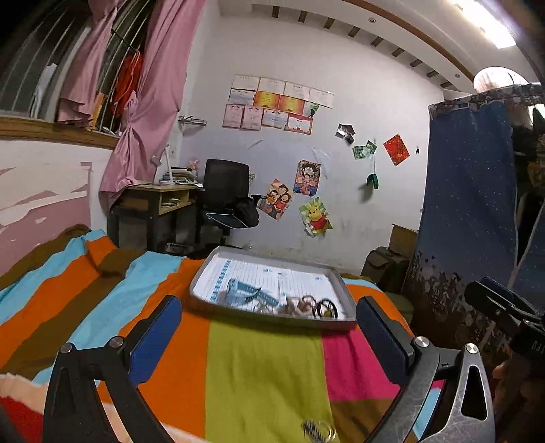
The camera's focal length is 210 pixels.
depth from camera for the spot at pixel (313, 162)
Use centimetres. Digits only. Answer: 209.1
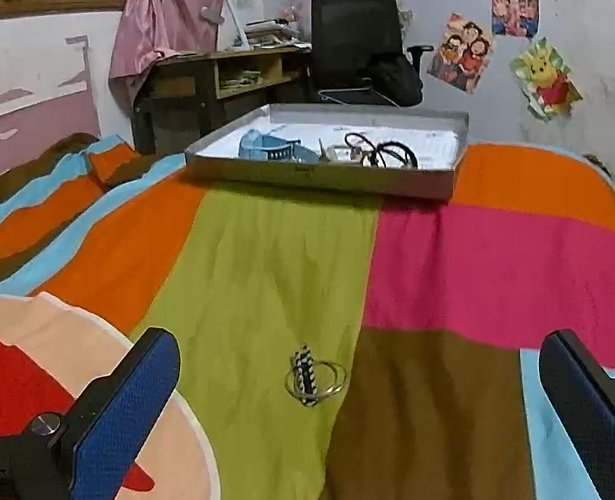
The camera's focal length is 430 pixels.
depth from camera for the spot at pixel (68, 291)
Use centimetres. Digits only. Answer: 42.7
